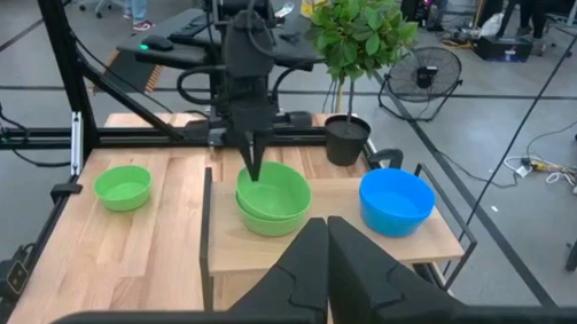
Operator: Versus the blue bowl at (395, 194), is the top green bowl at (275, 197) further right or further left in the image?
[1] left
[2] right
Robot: [1]
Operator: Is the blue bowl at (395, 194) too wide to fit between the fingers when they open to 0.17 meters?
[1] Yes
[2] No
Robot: [2]
